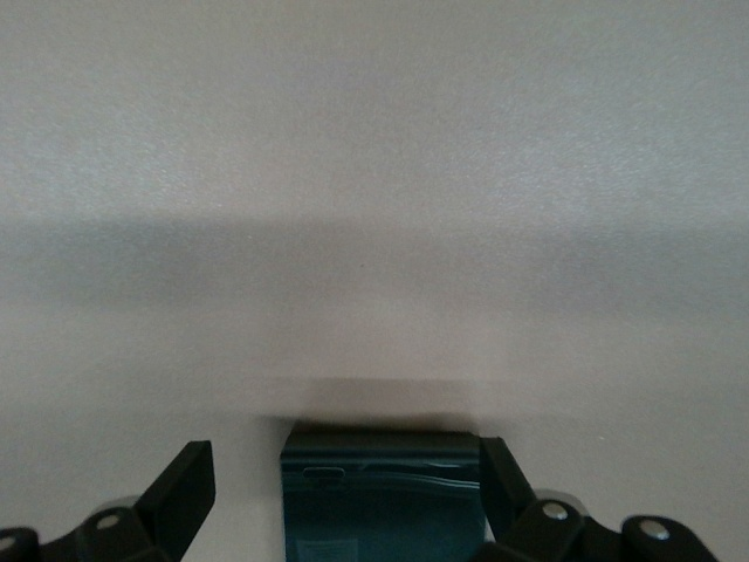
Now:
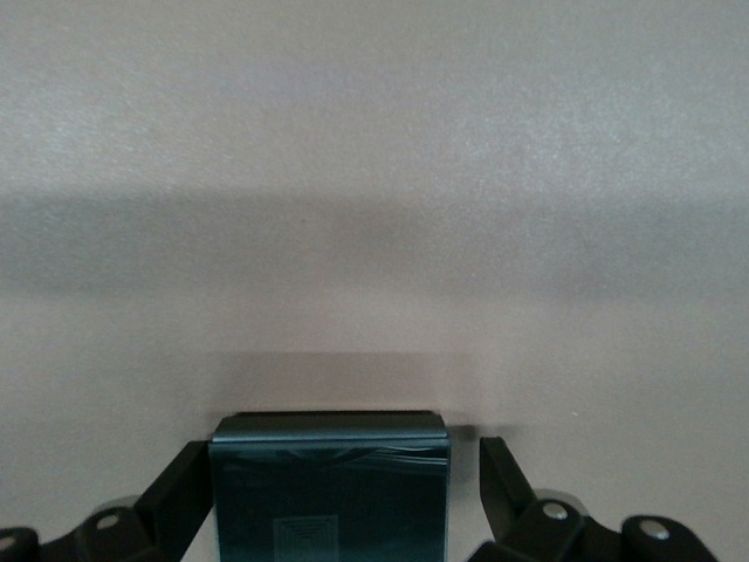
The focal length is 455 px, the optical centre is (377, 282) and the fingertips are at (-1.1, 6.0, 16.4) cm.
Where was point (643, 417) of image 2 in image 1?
[651, 427]
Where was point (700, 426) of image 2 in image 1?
[704, 435]
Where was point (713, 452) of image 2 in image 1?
[717, 460]
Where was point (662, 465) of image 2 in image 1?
[669, 472]
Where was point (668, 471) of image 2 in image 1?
[675, 477]
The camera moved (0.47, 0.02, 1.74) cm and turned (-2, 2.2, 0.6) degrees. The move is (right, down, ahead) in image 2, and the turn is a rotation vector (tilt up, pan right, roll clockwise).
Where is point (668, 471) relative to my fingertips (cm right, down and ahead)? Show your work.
Match in image 1: (675, 477)
Lens distortion: small
Corrected for the turn = (675, 477) rotated by (2, -2.2, -0.6) degrees = (649, 451)
Parallax in y = 451 - 471 = -20 px
Pixels from centre = 451 - 282 = 169 px
Depth = (focal length * move down - pixels from centre * move ahead) / parallax = (455 * 0.02 - 169 * 1.74) / (-20) = (9.1 - 294.06) / (-20) = -284.96 / (-20) = 14.2 cm
Right of the camera ≈ 9.2 cm
Down from the camera ≈ 6.0 cm
From the fingertips = (right, down, depth) - fingertips = (9.2, 6.0, 14.2) - (-1.1, 6.0, 16.4) = (10.3, 0.0, -2.2) cm
If I closed now, would that point be between the fingertips? no
